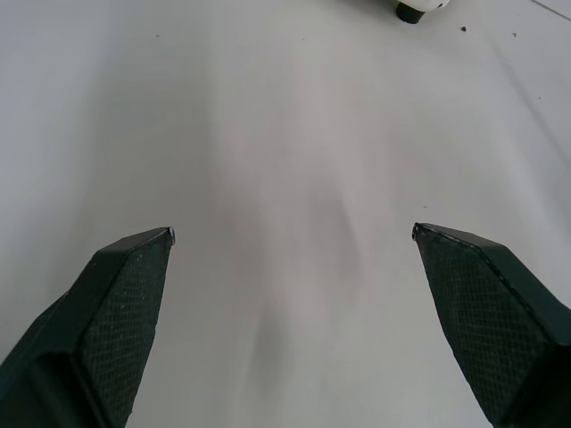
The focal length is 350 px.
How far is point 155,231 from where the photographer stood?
3.79 inches

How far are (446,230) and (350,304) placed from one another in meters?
0.06

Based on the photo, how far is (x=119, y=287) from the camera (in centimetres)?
6.7

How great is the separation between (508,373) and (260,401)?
85mm

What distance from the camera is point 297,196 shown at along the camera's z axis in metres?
0.17

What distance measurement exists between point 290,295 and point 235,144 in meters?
0.08

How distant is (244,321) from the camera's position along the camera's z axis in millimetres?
136

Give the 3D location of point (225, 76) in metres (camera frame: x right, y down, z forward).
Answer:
(-0.030, -0.073, 0.186)

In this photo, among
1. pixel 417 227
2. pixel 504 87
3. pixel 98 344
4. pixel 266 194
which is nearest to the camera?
pixel 98 344

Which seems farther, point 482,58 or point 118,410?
point 482,58

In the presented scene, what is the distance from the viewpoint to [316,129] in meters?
0.19

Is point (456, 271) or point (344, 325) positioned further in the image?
point (344, 325)

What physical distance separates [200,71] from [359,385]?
164mm

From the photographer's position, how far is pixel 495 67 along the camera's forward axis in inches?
9.39

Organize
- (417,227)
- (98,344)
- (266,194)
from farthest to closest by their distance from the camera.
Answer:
(266,194)
(417,227)
(98,344)

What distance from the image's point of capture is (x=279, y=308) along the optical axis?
14.0cm

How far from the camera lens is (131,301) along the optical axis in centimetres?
7.2

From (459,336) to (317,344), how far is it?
0.07 metres

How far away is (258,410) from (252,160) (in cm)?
10.7

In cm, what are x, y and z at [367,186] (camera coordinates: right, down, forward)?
(4.2, -1.3, 17.3)

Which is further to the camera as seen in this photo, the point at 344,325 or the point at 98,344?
the point at 344,325

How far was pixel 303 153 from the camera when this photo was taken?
0.18m

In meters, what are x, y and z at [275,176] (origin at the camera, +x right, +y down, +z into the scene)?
(-0.003, -0.018, 0.169)
